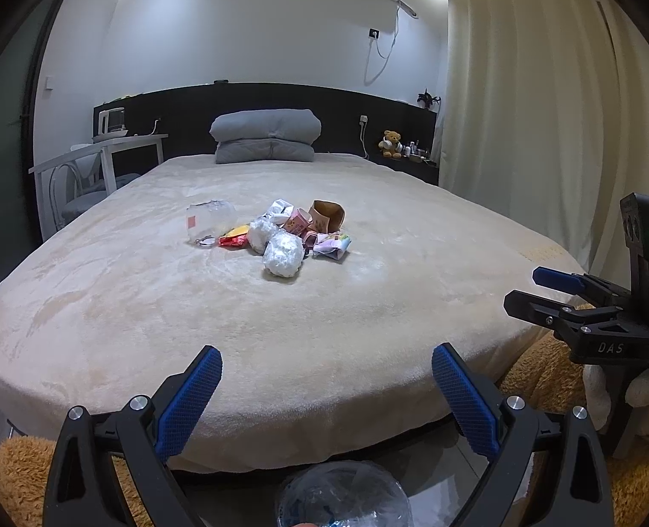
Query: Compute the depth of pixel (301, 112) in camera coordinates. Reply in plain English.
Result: From where the picture was taken, pixel (301, 112) is about 152.8 centimeters away.
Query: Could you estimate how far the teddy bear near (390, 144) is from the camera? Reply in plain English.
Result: From the lens, the teddy bear near (390, 144) is about 205.5 centimeters away.
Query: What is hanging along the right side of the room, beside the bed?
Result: A cream-colored curtain
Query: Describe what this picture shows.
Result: Robot grippers with blue pads face a large bed with a pile of crumpled wrappers and other trash on it, in a bedroom with a dark headboard and a pale curtain.
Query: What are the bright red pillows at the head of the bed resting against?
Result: The pillows are gray, not red; they're against a dark headboard.
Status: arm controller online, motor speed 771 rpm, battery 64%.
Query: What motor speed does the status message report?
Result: 771 rpm
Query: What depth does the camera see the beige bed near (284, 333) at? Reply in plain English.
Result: The beige bed near (284, 333) lies at roughly 26.1 centimeters from the camera.
